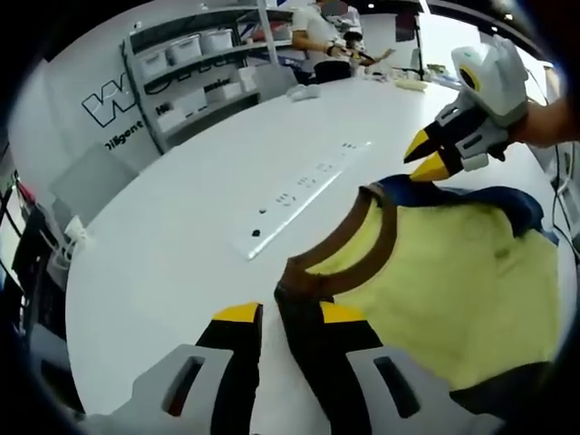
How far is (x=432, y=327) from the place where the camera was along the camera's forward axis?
0.100 meters

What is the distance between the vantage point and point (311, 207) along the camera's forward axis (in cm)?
22.6

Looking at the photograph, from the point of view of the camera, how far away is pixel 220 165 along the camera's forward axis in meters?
0.361

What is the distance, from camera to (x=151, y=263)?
0.209 metres

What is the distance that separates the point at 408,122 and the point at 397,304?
449 millimetres

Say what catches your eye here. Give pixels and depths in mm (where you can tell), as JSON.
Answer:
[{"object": "round white table", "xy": [181, 245], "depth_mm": 223}, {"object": "yellow garment", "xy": [453, 291]}, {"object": "person", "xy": [316, 36]}, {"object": "brown collar", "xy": [385, 232], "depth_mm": 173}, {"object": "flat white strip", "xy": [299, 195], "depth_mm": 247}]

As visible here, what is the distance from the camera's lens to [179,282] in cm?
18.2

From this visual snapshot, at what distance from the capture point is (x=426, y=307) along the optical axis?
0.114 metres

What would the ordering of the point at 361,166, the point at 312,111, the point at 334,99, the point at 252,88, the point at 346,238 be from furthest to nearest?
1. the point at 252,88
2. the point at 334,99
3. the point at 312,111
4. the point at 361,166
5. the point at 346,238

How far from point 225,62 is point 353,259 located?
2.822 m

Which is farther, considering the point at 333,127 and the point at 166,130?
the point at 166,130

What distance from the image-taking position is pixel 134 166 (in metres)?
1.536

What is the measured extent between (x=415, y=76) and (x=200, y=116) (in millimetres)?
2058

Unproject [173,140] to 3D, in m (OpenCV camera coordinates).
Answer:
(-1.345, -0.857, 1.727)

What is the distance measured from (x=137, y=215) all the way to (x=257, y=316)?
39.0 centimetres

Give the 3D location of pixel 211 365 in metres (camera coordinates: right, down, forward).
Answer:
(-0.030, 0.055, 0.050)

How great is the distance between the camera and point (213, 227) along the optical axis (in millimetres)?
234

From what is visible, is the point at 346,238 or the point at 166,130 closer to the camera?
the point at 346,238
